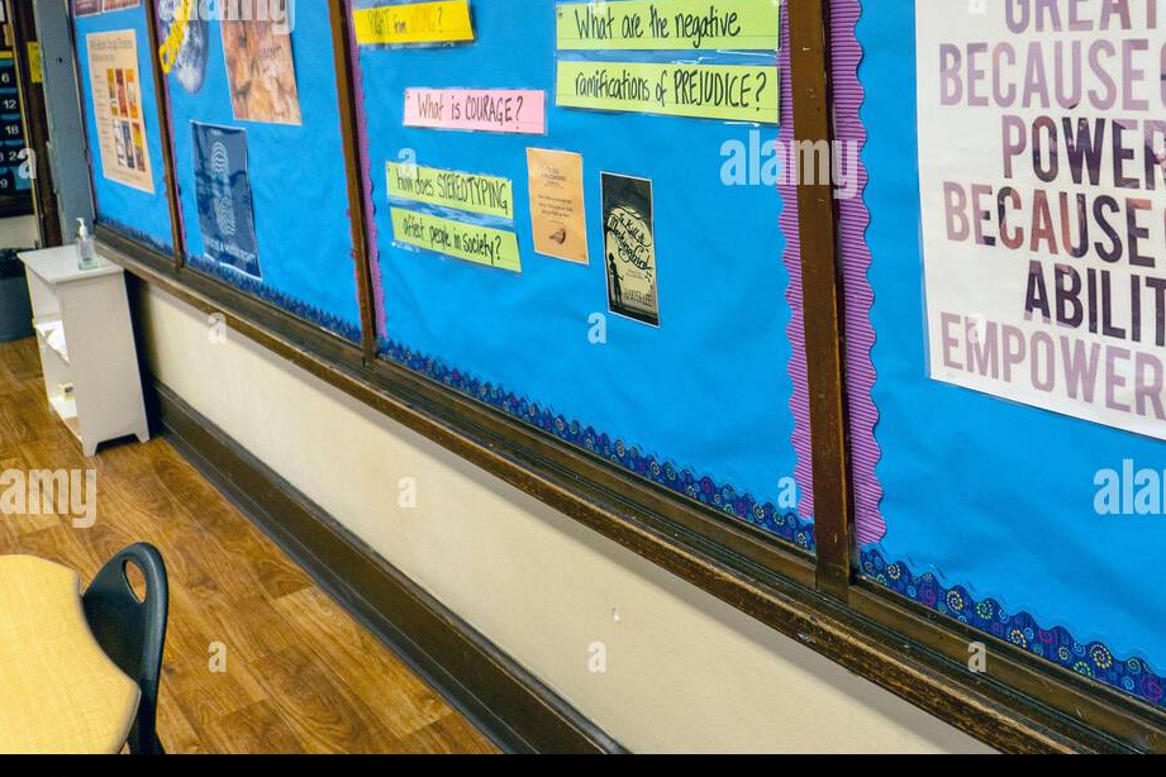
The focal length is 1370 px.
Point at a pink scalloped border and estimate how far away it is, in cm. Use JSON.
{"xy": [850, 98], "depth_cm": 207.3}
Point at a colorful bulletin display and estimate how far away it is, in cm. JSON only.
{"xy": [562, 160], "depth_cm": 270.3}
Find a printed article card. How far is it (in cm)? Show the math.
Position in the image: (557, 203)
Opposite edges: (547, 148), (567, 258)
Size in the image = sqrt((567 - 547)**2 + (258 - 148)**2) = 112 px
Real size ~ 22.4 cm
Depth = focal length * real size / size in the image = 1370 * 22.4 / 112 = 274.0 cm
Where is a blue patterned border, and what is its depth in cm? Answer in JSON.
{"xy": [1099, 662], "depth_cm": 188.6}
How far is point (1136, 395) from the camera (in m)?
1.79
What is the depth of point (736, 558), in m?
2.41
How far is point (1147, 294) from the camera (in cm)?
176.2
